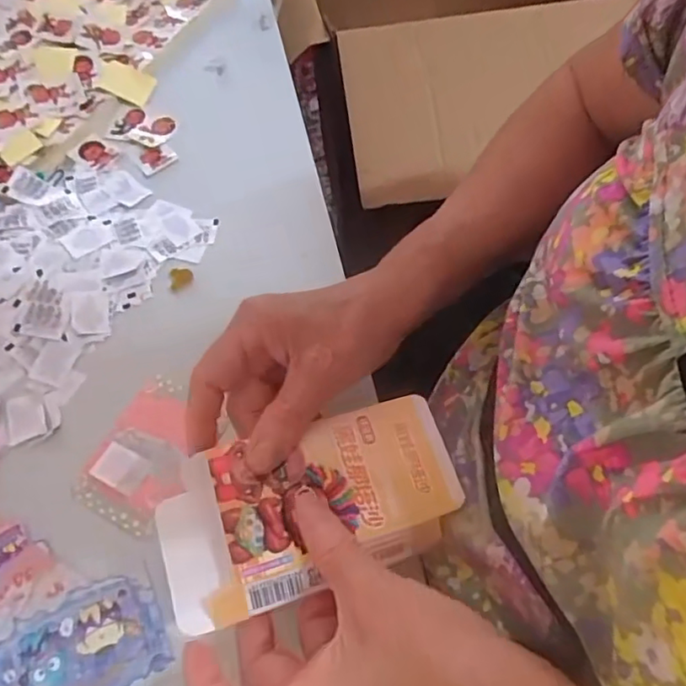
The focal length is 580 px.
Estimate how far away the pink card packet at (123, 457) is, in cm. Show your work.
Edge pixels: (180, 384), (95, 512)
Physical span ≈ 9.3 cm
Apparent span = sqrt((180 - 95)^2 + (512 - 384)^2) = 154 px
Distance from the camera = focal length * physical span / apparent span = 580 * 9.3 / 154 = 35.0 cm
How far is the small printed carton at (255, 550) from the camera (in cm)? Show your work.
Edge pixels: (162, 558), (446, 447)
Physical span ≈ 15.1 cm
Apparent span = sqrt((446 - 162)^2 + (558 - 447)^2) = 305 px
Distance from the camera = focal length * physical span / apparent span = 580 * 15.1 / 305 = 28.7 cm
